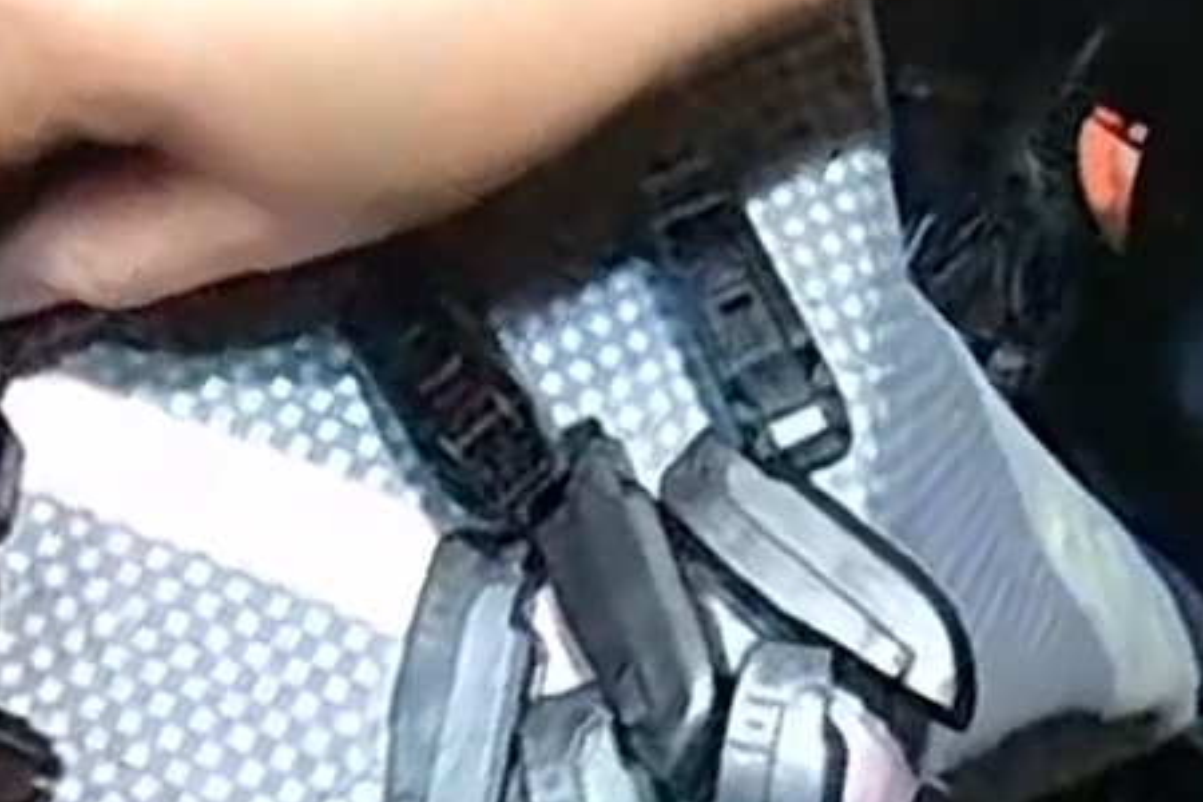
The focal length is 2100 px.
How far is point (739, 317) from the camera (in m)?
0.311
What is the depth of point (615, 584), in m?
0.296
